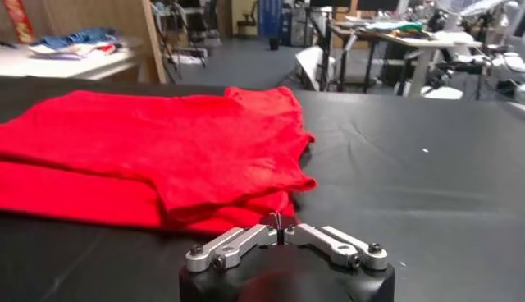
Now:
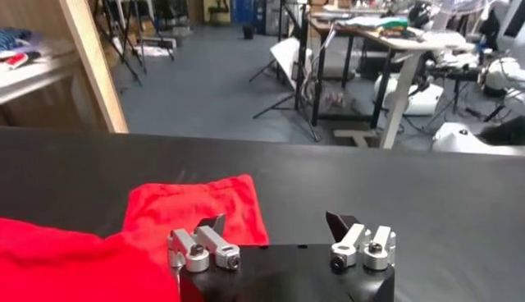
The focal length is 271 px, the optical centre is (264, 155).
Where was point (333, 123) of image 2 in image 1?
hidden
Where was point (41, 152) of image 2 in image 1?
[151, 91]
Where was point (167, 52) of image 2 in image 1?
[200, 61]
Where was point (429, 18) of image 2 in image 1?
[445, 23]
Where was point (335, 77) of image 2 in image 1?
[357, 83]
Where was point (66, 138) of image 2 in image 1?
[163, 86]
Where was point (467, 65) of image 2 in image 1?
[474, 60]
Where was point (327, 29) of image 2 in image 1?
[348, 34]
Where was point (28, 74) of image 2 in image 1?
[115, 59]
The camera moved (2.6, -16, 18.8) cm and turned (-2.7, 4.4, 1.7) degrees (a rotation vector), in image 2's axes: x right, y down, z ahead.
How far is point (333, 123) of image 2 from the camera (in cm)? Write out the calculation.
In image 1: hidden, so can't triangulate
Depth ≈ 228.2 cm
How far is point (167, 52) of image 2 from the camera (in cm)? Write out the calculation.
In image 1: (200, 61)
Lens distortion: small
Corrected for the turn = (200, 61) rotated by (2.7, -4.4, -1.7) degrees = (173, 47)
Shift in x = 173 - 167 = 6 px, too small to triangulate
Depth ≈ 412.3 cm
